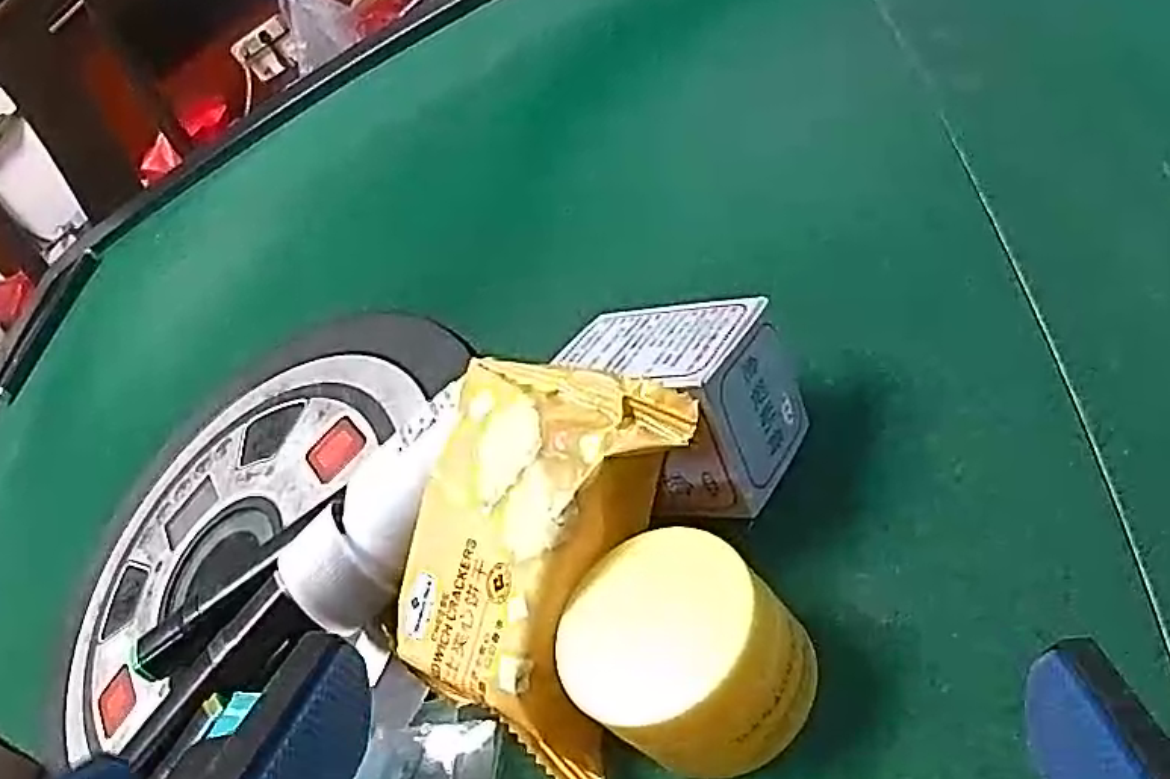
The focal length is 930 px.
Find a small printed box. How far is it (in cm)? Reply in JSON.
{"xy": [710, 391], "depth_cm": 17.8}
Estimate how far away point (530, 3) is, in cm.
48.9
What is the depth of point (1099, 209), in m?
0.214
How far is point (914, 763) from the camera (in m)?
0.154
